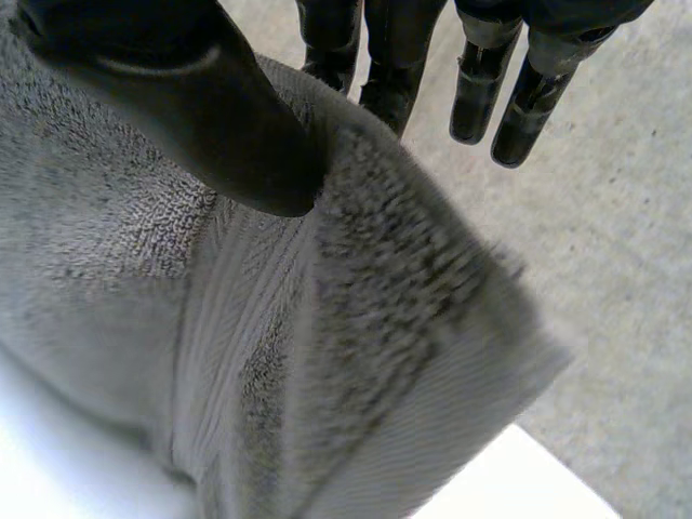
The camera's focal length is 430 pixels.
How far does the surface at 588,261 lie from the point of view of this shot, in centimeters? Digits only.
61
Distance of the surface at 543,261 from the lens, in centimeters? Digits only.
63
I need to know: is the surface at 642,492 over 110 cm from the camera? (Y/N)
N
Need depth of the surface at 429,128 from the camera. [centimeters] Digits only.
71
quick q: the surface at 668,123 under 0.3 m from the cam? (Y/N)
N
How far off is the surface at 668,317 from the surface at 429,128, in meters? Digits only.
0.44
